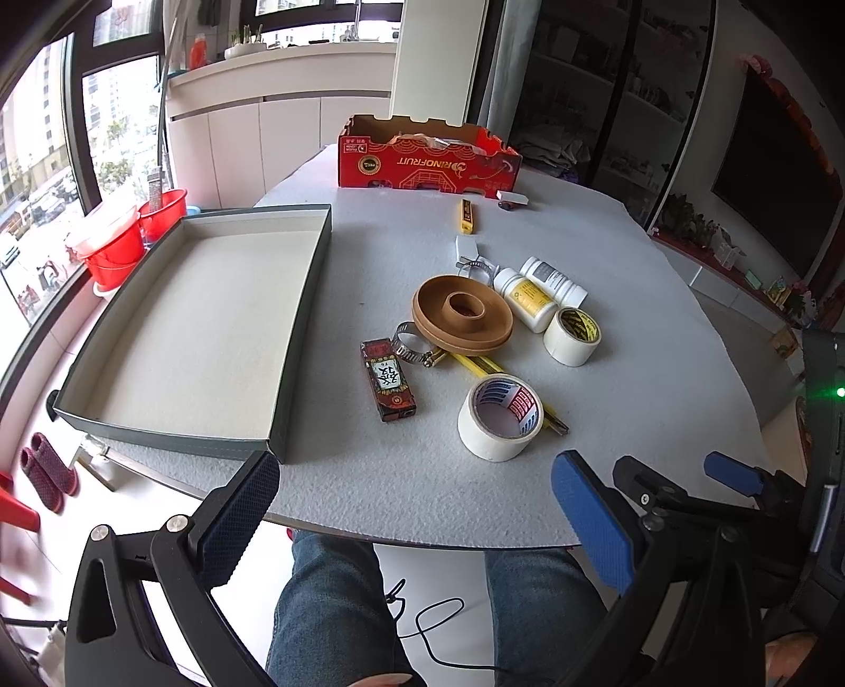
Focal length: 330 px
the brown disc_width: 8 centimeters
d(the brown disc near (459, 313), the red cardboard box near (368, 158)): 34 centimeters
